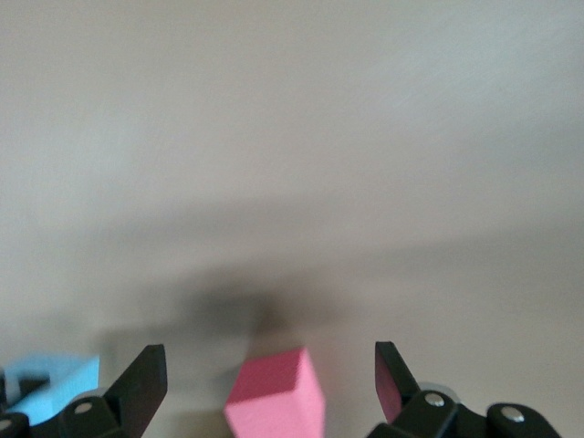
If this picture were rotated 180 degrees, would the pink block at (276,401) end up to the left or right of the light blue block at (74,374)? Left.
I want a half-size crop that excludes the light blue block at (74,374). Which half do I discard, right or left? Left.
